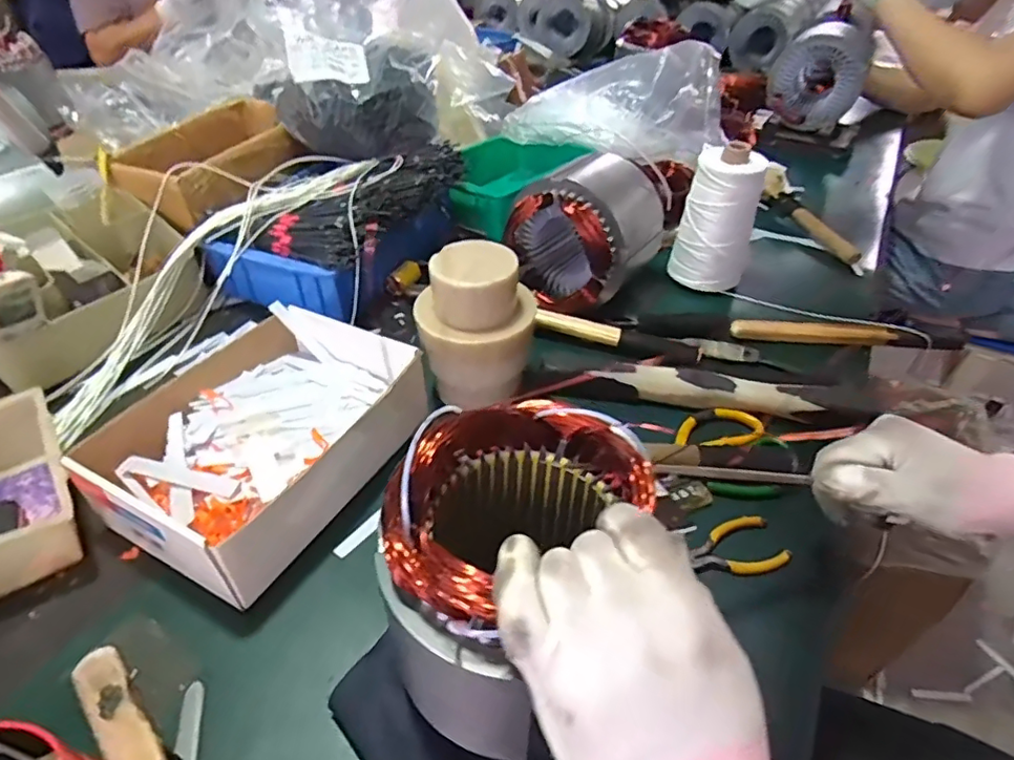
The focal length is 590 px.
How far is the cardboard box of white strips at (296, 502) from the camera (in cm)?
51.8
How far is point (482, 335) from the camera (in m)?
0.504
